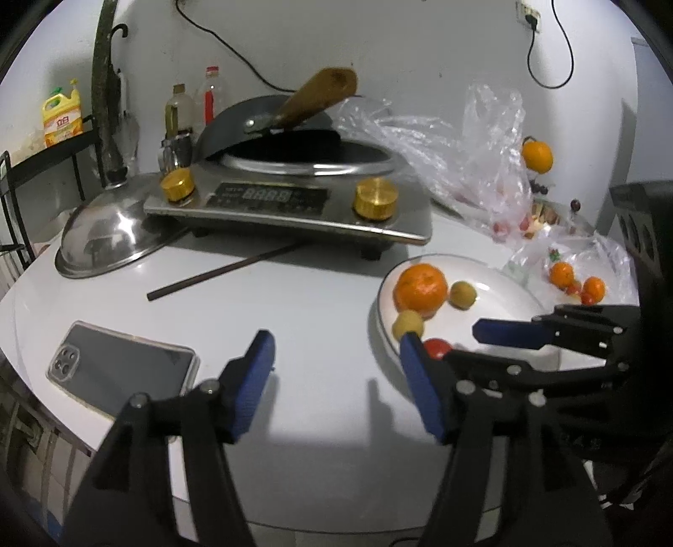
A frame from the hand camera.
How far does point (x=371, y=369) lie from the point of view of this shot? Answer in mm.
181

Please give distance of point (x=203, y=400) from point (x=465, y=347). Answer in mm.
196

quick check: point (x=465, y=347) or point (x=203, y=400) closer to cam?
point (x=203, y=400)

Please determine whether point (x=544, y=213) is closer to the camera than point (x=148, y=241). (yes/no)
no

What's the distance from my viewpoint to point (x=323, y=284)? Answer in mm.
255

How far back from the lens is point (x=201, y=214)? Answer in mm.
236

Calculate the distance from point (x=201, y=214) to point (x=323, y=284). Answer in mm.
147

